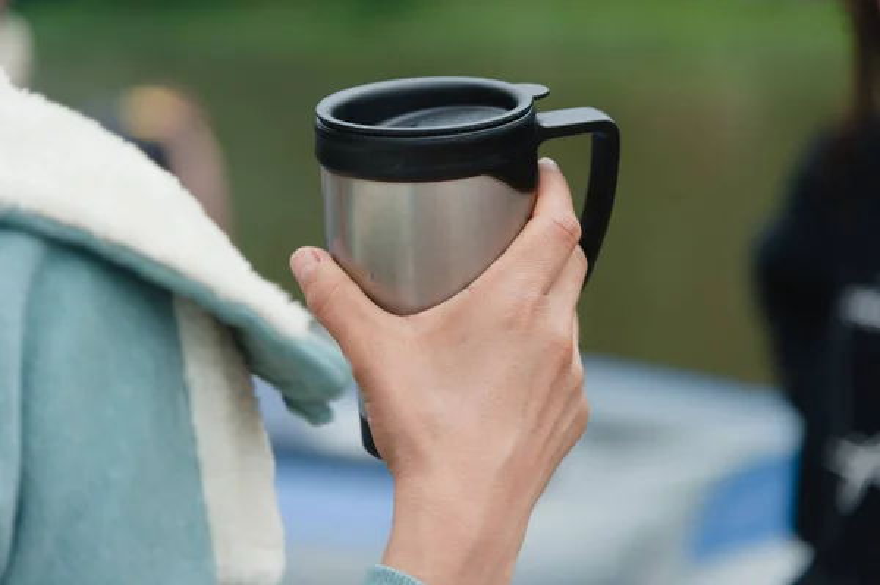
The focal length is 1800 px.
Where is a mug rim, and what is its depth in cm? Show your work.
Position in the image: (426, 93)
Endpoints: (316, 110), (533, 98)
Apparent size = √((533 - 316)² + (110 - 98)²) = 217 px
True size ≈ 8.9 cm
Depth = focal length · true size / apparent size = 1800 · 8.9 / 217 = 73.8 cm
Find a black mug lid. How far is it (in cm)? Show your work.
Position in the image: (430, 131)
Endpoints: (316, 131), (533, 128)
Apparent size = √((533 - 316)² + (131 - 128)²) = 217 px
True size ≈ 8.4 cm
Depth = focal length · true size / apparent size = 1800 · 8.4 / 217 = 69.7 cm
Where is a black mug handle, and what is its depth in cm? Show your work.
Position in the image: (597, 169)
Endpoints: (580, 107), (585, 285)
Apparent size = √((585 - 580)² + (285 - 107)²) = 178 px
True size ≈ 7.2 cm
Depth = focal length · true size / apparent size = 1800 · 7.2 / 178 = 72.8 cm
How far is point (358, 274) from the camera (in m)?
0.71
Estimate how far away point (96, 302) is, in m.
0.65
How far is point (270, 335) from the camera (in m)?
0.71
